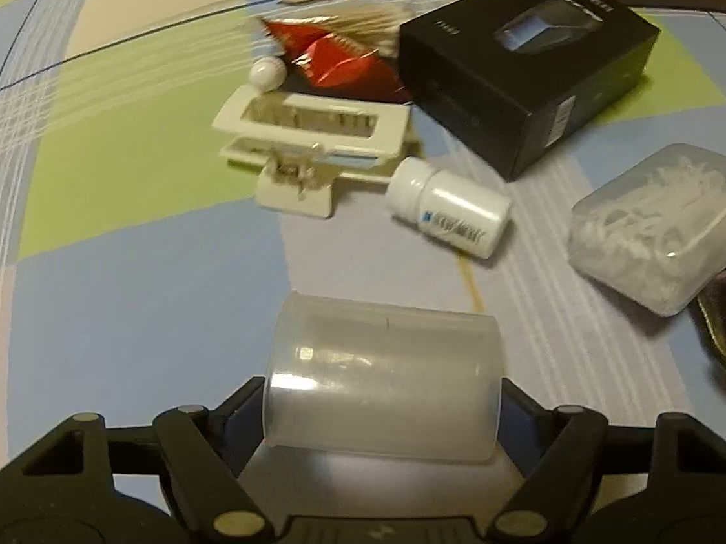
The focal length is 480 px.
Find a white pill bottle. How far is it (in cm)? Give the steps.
Location: (451, 208)
Opposite edges: (390, 181), (502, 231)
Apparent size = sqrt((502 - 390)**2 + (231 - 181)**2) = 123 px
Real size ~ 4.8 cm
Distance = focal length * real size / apparent size = 480 * 4.8 / 123 = 18.7 cm
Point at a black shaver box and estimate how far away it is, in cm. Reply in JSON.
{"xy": [519, 62], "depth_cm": 19.2}
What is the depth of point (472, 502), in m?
0.156
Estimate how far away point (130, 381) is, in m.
0.177
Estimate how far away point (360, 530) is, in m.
0.061
